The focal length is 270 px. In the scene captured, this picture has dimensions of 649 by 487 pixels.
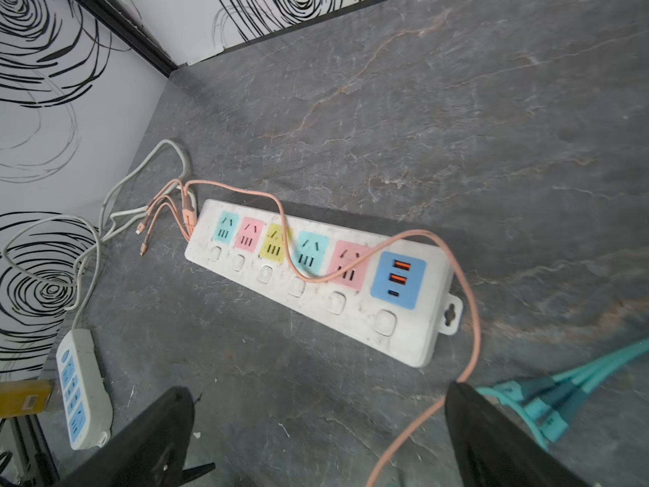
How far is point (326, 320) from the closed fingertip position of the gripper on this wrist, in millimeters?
126

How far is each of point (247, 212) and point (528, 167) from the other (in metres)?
0.260

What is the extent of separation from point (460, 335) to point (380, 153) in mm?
171

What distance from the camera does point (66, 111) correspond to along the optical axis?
0.546 m

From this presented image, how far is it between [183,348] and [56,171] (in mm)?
509

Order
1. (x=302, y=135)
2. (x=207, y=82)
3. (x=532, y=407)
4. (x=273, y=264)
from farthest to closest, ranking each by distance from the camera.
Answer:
(x=207, y=82) → (x=302, y=135) → (x=273, y=264) → (x=532, y=407)

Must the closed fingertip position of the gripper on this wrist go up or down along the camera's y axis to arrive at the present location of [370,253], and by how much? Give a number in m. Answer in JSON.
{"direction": "up", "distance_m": 0.043}

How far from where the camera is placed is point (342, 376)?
0.231m

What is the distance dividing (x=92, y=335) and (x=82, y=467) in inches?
21.38

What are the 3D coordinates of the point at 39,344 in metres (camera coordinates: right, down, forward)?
(-0.614, 0.204, 0.571)

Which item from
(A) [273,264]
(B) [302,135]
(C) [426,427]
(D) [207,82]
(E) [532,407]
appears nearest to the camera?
(E) [532,407]

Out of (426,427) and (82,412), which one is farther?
(82,412)

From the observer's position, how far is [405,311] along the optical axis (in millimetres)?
192

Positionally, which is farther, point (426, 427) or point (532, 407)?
point (426, 427)

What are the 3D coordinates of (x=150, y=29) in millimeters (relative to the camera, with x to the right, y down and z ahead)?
(-395, -453, 604)

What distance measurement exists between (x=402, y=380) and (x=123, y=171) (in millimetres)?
741

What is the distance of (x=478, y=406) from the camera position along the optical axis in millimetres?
79

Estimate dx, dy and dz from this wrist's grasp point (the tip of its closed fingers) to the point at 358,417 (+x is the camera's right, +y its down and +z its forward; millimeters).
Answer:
(30, 78, 121)

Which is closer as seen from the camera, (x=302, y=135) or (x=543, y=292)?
(x=543, y=292)

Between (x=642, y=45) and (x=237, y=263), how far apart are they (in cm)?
35.9

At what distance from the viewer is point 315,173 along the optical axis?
312mm

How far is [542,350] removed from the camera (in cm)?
17.4

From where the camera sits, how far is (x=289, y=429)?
240mm

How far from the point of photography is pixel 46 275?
564 mm

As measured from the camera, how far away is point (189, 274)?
1.235 ft

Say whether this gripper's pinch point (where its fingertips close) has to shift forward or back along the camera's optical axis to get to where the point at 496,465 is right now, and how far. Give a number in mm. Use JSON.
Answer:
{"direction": "back", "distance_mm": 23}

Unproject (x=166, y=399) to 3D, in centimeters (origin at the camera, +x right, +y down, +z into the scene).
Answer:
(-4.8, 4.4, 8.1)
